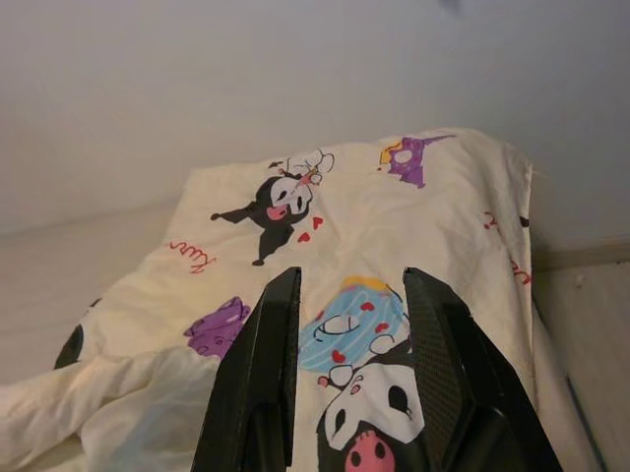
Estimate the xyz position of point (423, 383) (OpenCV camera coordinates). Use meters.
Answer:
(0.025, 0.034, 0.091)

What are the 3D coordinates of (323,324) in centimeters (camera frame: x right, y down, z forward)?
(1.0, 10.1, 44.2)

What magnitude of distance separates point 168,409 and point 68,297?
2.119 ft

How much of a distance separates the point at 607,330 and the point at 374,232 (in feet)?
2.237

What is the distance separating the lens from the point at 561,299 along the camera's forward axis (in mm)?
954

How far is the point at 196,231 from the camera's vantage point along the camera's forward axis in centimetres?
72.8

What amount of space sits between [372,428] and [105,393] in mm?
240

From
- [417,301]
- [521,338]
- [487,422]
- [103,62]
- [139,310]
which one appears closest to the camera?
[487,422]

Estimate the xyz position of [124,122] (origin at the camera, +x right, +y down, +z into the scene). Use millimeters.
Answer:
(-398, -229, 841)

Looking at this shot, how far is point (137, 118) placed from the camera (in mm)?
832

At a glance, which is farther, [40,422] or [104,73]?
[104,73]

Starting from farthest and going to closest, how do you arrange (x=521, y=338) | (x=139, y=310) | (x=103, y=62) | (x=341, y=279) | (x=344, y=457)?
(x=103, y=62) > (x=139, y=310) > (x=341, y=279) > (x=521, y=338) > (x=344, y=457)

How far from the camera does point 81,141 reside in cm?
88.1

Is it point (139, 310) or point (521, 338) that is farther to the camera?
point (139, 310)

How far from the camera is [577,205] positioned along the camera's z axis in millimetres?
843

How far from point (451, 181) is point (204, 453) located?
0.534 meters

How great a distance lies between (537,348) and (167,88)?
0.752 meters

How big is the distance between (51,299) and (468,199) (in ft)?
2.754

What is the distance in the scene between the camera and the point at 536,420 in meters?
0.065

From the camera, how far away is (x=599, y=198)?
827 millimetres

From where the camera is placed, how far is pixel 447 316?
85 mm

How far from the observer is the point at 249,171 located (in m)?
0.803

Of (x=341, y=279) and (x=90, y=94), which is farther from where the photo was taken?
(x=90, y=94)
